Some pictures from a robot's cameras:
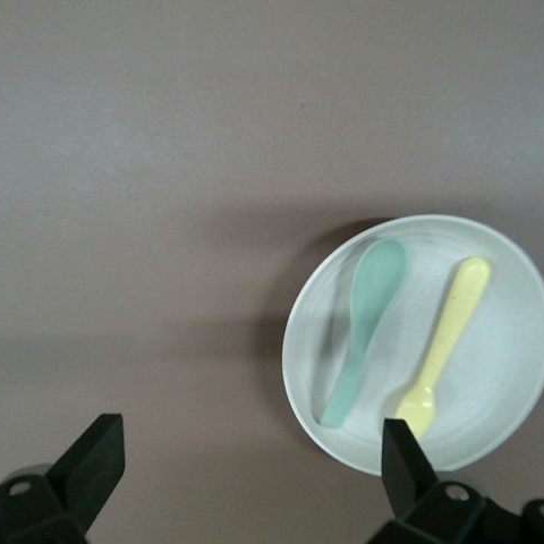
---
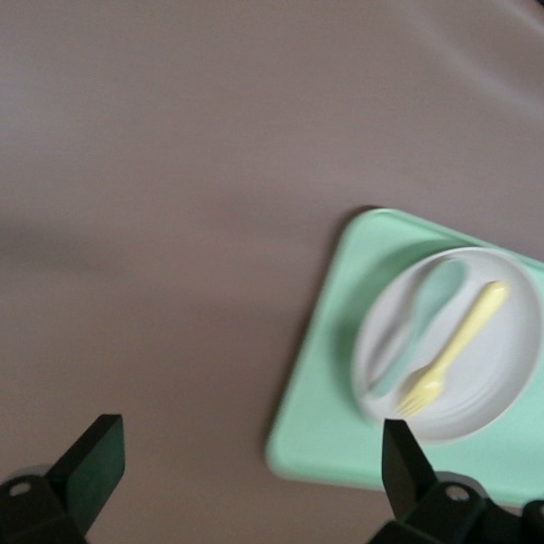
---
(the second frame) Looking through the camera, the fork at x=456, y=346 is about 16.1 inches away.
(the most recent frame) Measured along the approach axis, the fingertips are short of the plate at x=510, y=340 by 10.3 inches.
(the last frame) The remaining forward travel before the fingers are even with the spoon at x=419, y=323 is 9.5 inches.
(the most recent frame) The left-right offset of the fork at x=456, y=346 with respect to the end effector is 6.8 inches right.
